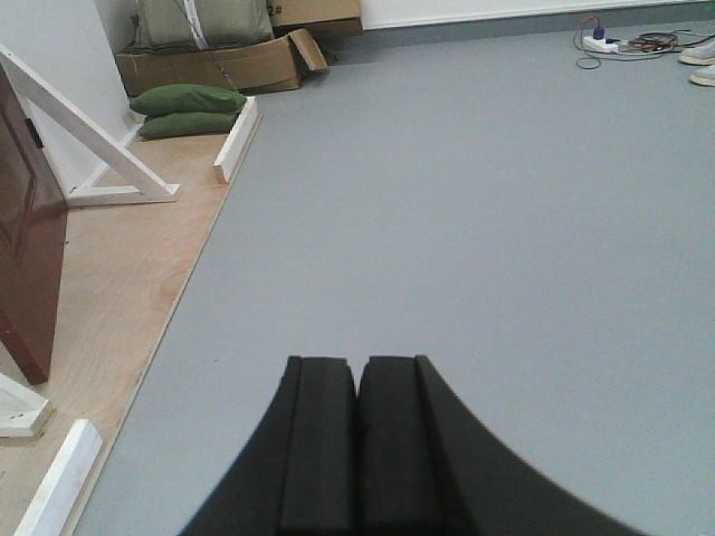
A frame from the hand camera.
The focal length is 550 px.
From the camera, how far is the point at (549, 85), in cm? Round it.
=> roughly 254 cm
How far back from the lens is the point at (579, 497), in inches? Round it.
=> roughly 36 in
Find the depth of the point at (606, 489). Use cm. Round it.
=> roughly 101 cm
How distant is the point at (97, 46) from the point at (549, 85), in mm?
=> roughly 1954 mm
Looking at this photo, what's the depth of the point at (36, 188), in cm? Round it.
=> roughly 172 cm
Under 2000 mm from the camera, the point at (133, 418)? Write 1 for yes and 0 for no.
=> 1
